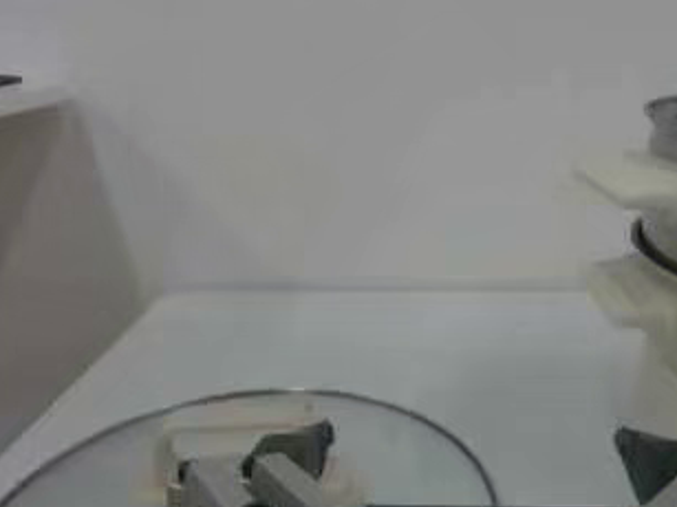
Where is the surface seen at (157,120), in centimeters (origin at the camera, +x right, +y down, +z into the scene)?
(-17.0, -12.8, 73.4)

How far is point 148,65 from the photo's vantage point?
71.9 cm

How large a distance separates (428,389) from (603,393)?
0.437ft

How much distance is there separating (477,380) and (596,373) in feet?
0.318

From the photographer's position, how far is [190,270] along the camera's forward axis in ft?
2.545

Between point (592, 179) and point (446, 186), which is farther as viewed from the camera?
point (446, 186)

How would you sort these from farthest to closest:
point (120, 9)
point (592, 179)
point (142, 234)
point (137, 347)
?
1. point (142, 234)
2. point (120, 9)
3. point (137, 347)
4. point (592, 179)

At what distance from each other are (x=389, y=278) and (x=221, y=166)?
0.654 ft

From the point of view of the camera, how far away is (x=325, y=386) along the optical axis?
1.863 ft

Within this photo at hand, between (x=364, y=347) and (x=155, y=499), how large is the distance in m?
0.229

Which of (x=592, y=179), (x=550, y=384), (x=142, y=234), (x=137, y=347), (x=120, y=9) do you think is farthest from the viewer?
(x=142, y=234)

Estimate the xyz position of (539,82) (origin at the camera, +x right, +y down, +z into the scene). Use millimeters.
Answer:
(191, -162, 671)

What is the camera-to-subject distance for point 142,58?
2.358 ft

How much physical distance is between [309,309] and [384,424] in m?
0.220

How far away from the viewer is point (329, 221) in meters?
0.739

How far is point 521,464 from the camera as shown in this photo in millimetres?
455

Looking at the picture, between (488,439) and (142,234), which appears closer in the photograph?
(488,439)

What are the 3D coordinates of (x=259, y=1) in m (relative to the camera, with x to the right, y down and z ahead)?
(-0.070, -0.232, 0.688)

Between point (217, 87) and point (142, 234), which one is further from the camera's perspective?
point (142, 234)

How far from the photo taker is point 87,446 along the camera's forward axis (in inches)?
20.25

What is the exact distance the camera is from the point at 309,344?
640 mm

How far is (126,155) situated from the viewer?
2.456 ft

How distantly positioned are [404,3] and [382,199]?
0.611ft
